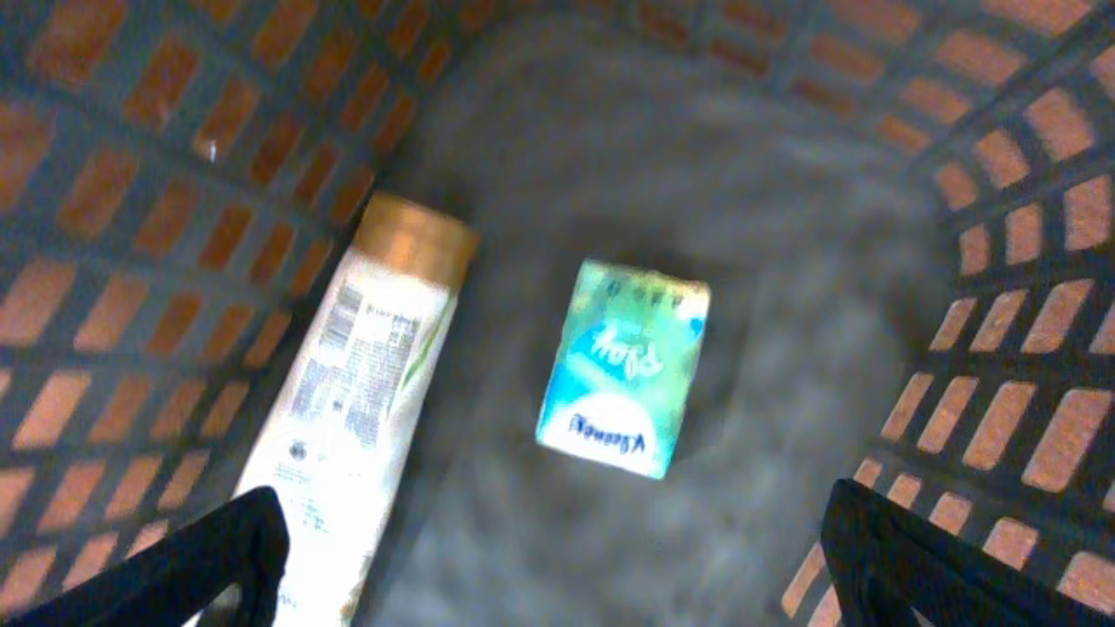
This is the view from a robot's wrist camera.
Measure the width of the teal pack from the image. Give it in millimetres. Reply in plain English.

Side to side, the width of the teal pack is about 53mm.

What's the camera depth reading for the teal pack, in millimetres? Reply in plain English.

The depth of the teal pack is 218mm.

Can u tell how long the teal pack is
Give it in millimetres. Reply in plain English.

At its longest, the teal pack measures roughly 77mm.

Depth of the white tube from the viewer, in millimetres? Reply in plain English.

The depth of the white tube is 227mm.

